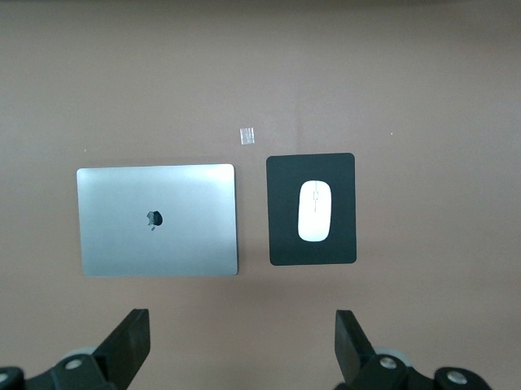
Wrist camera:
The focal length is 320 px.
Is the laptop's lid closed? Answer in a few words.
Yes, it is closed.

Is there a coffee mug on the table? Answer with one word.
No

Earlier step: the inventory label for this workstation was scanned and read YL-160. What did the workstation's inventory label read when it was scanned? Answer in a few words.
YL-160

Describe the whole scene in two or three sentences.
A closed silver laptop with a dark apple logo lies on a plain brownish surface, beside a white computer mouse on a dark rectangular pad. A small pale piece of tape or sticker is on the surface between and above them. Two black gripper parts reach in from the bottom corners.

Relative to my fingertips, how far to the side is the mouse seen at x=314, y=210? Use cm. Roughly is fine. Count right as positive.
11

